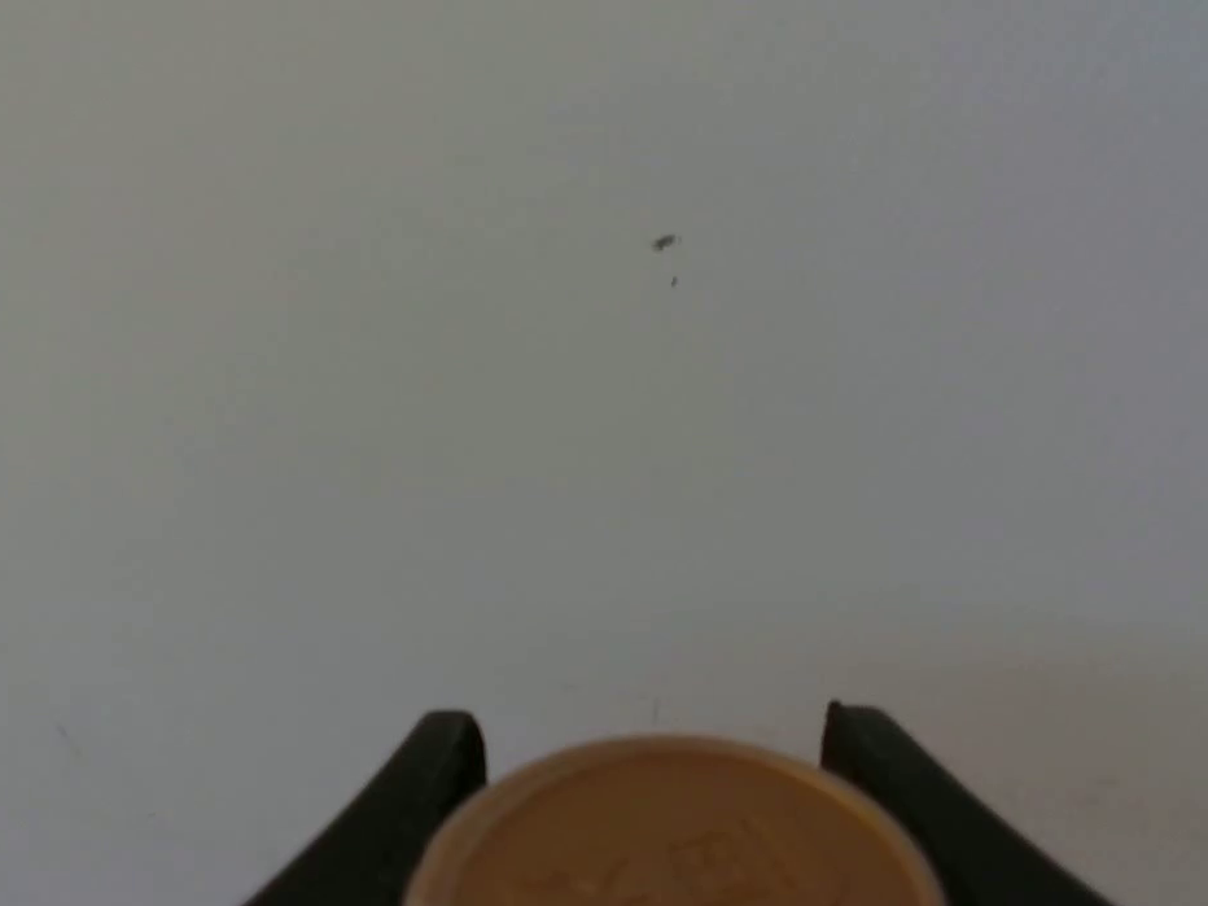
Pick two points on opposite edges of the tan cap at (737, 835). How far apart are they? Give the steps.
Actual size ≈ 3.5 cm
Edges: (437, 835), (906, 835)
Size in pixels = 906 - 437 = 469 px
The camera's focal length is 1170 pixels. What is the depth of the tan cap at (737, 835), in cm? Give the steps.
Distance from the camera = focal length × actual size / size in pixels = 1170 × 3.5 / 469 = 8.7 cm
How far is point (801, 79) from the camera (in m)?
0.211
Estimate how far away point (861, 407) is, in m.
0.236
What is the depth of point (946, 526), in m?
0.243
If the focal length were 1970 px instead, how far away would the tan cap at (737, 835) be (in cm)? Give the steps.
Distance from the camera = focal length × actual size / size in pixels = 1970 × 3.5 / 469 = 14.7 cm
